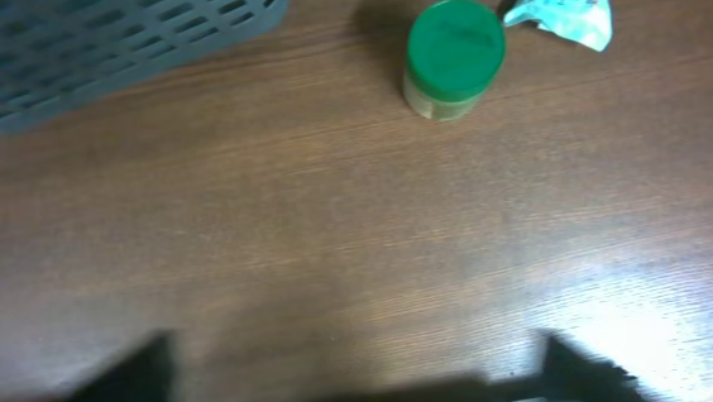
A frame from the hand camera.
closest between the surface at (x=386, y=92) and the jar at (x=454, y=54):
The jar at (x=454, y=54).
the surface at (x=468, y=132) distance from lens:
0.36 m.
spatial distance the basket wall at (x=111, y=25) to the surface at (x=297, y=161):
0.17 m.
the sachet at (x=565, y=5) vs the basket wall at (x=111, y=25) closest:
The basket wall.
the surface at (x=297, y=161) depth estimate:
0.37 m.
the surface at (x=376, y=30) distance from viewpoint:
0.37 m.
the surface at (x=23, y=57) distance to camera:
0.26 m.
